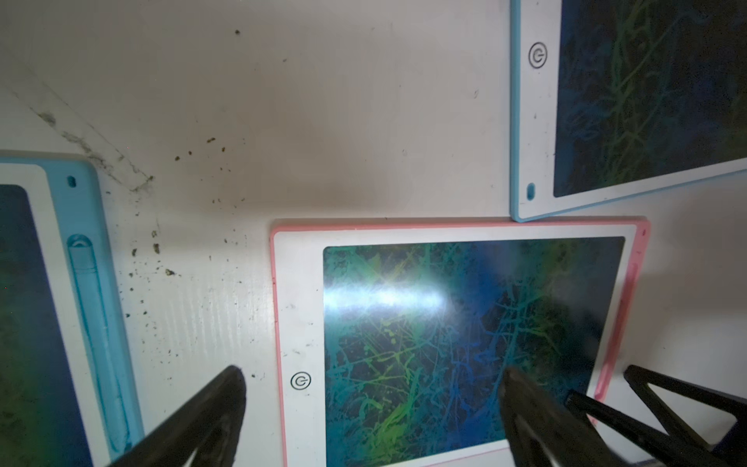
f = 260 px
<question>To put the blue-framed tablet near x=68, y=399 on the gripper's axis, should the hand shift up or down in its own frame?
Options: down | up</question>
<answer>down</answer>
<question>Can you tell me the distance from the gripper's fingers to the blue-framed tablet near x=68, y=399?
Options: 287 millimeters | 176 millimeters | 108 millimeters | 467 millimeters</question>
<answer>176 millimeters</answer>
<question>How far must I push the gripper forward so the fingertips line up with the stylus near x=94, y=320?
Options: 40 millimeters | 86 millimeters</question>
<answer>40 millimeters</answer>
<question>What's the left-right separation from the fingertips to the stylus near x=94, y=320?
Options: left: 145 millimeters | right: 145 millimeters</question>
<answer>left: 145 millimeters</answer>
